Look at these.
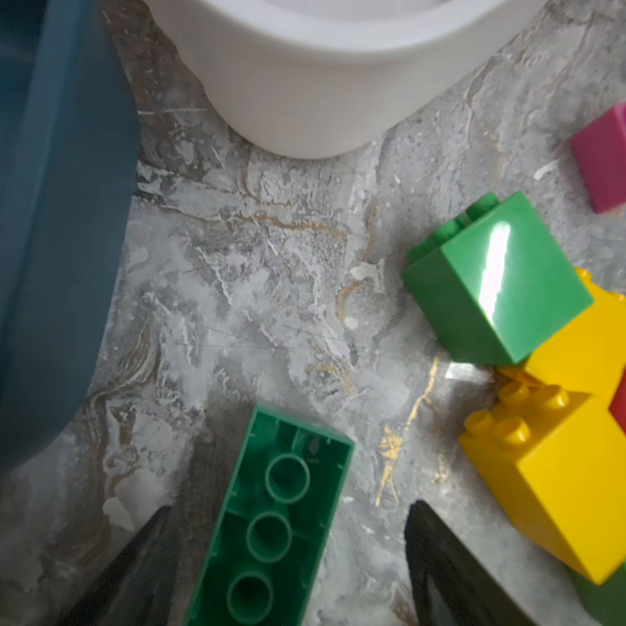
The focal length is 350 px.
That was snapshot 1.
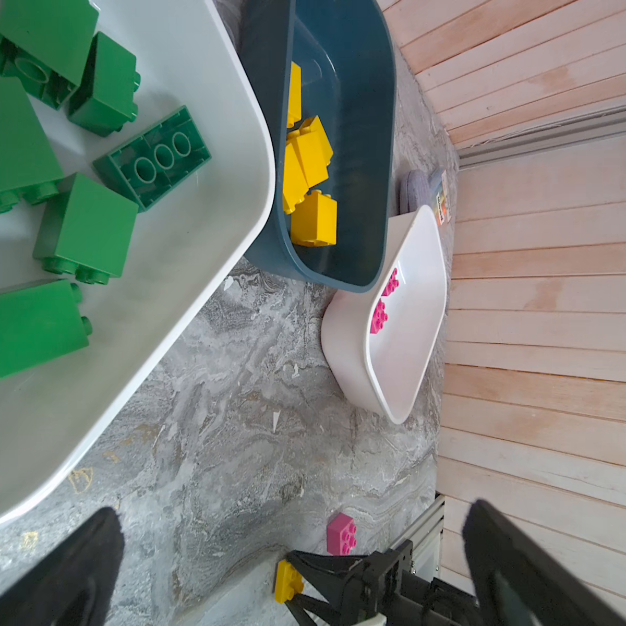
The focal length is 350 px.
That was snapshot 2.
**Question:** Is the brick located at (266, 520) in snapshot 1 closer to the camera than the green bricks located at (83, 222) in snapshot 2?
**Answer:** Yes

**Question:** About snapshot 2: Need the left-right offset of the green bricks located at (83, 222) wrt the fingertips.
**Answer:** Left: 9.7 cm

